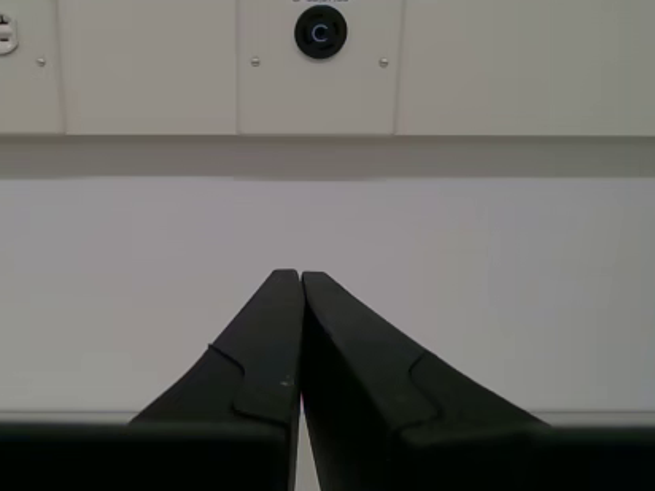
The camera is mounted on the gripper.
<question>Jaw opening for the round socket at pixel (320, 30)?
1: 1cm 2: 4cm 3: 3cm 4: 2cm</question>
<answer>2</answer>
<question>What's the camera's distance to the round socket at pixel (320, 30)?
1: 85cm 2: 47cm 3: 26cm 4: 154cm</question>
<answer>2</answer>
